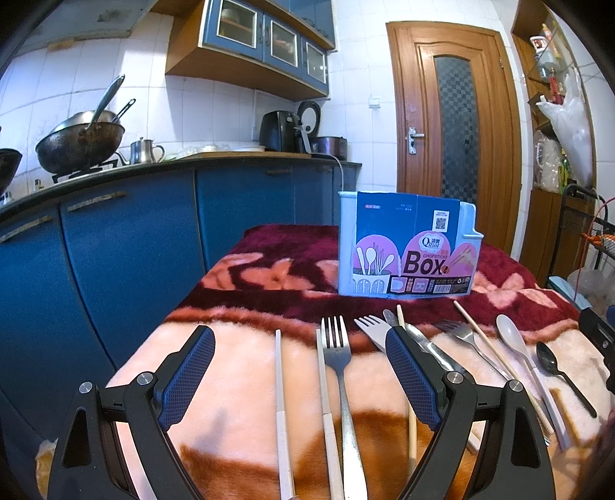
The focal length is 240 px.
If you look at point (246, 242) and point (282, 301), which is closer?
point (282, 301)

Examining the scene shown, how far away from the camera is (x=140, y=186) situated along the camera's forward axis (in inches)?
17.52

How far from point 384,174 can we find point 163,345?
1.595 meters

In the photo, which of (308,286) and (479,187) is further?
(479,187)

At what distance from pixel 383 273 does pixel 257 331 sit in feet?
0.488

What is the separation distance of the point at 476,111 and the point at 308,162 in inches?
45.94

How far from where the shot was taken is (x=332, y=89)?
1.393m

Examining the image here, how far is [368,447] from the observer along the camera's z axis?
0.104m

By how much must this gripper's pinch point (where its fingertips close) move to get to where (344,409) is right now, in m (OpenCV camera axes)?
(0.028, 0.060, 0.001)

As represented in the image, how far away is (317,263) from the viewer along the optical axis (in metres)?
0.362

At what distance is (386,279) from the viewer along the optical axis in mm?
257

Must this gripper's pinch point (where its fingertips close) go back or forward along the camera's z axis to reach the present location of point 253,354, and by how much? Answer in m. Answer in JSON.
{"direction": "forward", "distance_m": 0.053}

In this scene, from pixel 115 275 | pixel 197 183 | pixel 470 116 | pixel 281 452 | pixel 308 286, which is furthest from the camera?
pixel 470 116

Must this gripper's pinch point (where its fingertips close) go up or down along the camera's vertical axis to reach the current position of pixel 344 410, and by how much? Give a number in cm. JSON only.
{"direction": "down", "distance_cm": 6.0}

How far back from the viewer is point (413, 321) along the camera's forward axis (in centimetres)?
21.4

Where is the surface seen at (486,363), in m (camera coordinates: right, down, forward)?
(0.158, 0.086, 0.144)

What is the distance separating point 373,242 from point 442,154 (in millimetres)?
1399

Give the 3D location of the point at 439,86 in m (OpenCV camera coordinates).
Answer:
(0.876, -1.126, 1.001)

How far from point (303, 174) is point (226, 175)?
43.7 centimetres

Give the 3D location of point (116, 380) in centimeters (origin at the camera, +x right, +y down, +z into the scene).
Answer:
(-15.7, 9.9, 13.6)

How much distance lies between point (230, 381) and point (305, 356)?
2.46 inches

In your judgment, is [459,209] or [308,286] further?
[308,286]

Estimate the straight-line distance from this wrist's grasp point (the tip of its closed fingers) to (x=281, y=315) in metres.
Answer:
0.106

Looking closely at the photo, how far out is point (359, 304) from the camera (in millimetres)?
249

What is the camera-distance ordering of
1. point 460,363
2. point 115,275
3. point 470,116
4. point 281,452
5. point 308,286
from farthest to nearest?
point 470,116 → point 115,275 → point 308,286 → point 460,363 → point 281,452

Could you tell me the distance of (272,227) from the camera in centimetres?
56.7

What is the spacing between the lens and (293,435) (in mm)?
116
